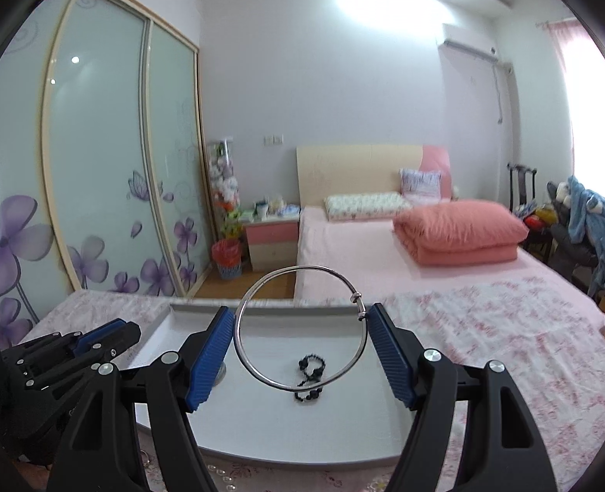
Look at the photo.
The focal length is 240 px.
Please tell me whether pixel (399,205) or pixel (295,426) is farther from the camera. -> pixel (399,205)
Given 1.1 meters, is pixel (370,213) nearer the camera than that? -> no
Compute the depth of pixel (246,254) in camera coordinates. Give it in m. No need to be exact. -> around 2.1 meters
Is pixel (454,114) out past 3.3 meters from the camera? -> no
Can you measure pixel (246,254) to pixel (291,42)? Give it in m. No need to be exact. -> around 2.1 meters
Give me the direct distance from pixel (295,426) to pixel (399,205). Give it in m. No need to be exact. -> around 1.8 meters
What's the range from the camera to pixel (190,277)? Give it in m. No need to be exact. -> around 1.8 meters
